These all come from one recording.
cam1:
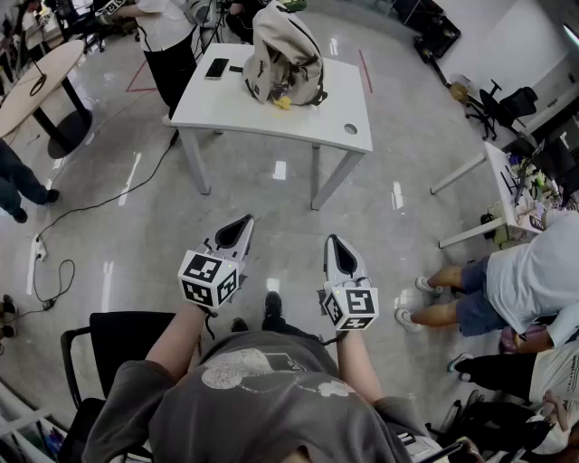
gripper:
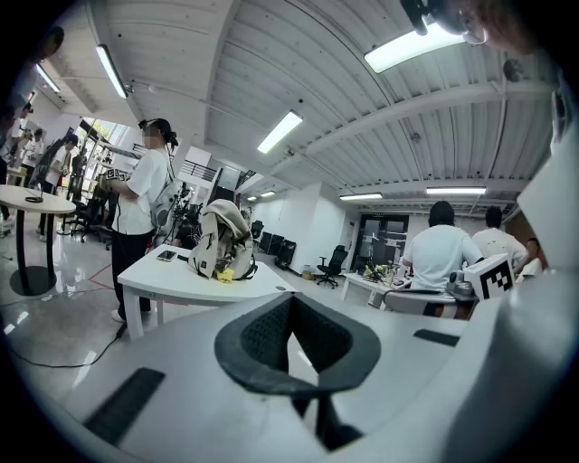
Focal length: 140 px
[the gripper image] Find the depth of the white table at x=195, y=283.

around 18.4 inches

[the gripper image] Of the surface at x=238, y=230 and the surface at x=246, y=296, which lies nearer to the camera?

the surface at x=246, y=296

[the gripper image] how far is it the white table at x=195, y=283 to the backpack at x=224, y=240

around 9.2 inches

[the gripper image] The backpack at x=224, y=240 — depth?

around 24.5 inches

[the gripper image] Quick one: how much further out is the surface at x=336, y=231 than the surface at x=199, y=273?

around 150.7 inches

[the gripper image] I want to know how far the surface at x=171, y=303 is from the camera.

around 14.0 inches

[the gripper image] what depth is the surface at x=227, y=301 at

around 18.2 inches

